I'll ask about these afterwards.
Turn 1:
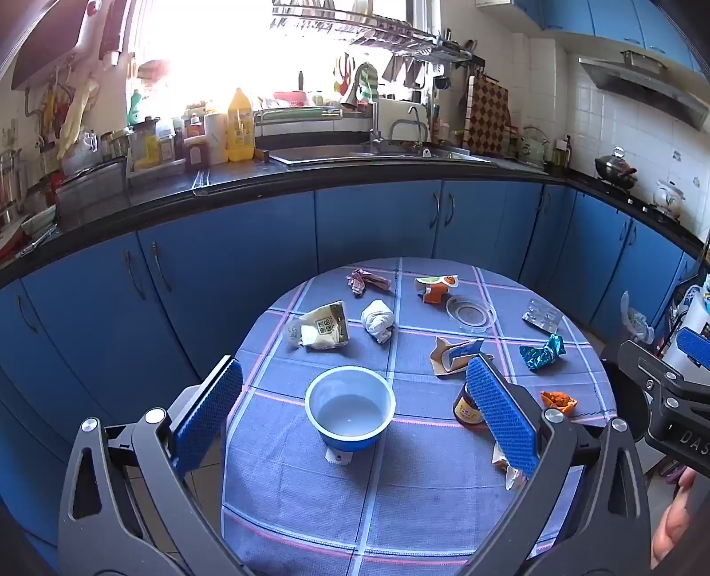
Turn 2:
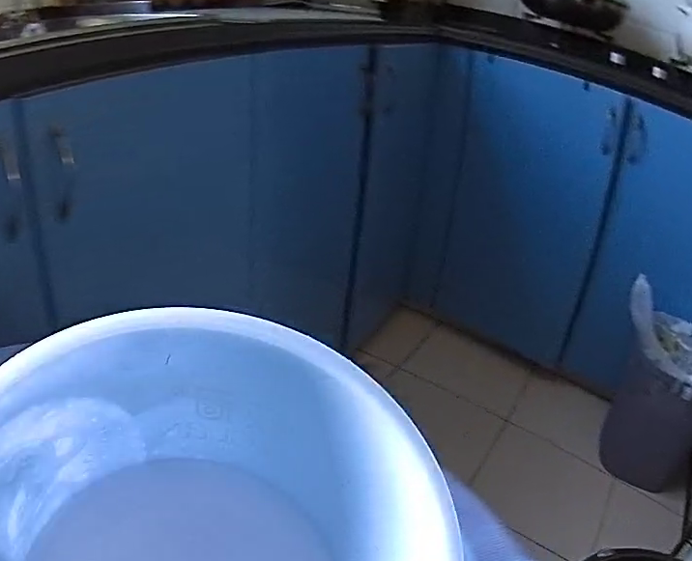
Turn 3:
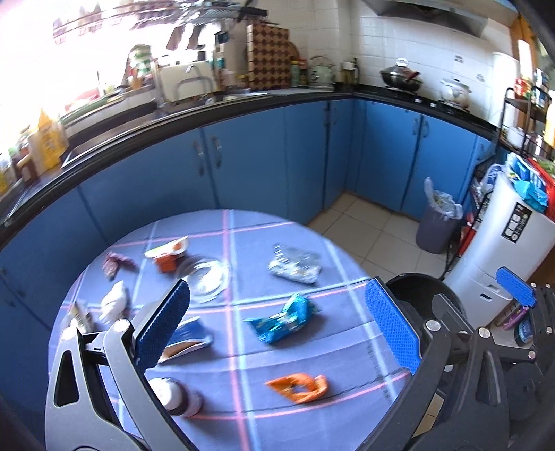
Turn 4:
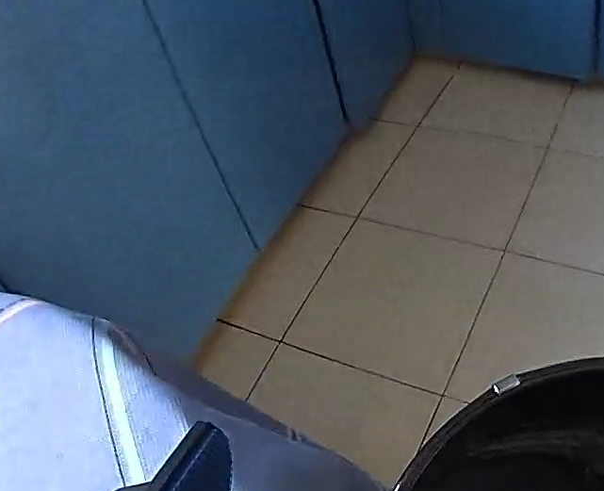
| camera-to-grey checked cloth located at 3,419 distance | 0.246 m. |
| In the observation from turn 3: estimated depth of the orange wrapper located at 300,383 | 0.181 m. |
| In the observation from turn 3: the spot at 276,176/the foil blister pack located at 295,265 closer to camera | The foil blister pack located at 295,265. |
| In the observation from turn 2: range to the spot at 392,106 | 1.208 m. |
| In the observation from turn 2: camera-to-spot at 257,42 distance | 0.793 m. |
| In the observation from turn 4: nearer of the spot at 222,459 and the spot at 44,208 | The spot at 222,459. |
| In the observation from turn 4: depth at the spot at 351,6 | 1.124 m. |
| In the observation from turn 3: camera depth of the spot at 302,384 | 0.180 m. |
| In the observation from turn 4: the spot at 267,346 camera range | 0.990 m. |
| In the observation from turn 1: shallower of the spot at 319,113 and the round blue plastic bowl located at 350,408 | The round blue plastic bowl located at 350,408. |
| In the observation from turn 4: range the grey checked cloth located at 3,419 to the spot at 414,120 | 1.179 m. |
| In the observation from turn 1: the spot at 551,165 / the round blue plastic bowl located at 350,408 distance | 1.955 m. |
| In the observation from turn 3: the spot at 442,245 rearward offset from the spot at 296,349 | 0.792 m. |
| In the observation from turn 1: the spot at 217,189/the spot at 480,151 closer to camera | The spot at 217,189. |
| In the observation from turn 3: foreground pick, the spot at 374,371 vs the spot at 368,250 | The spot at 374,371. |
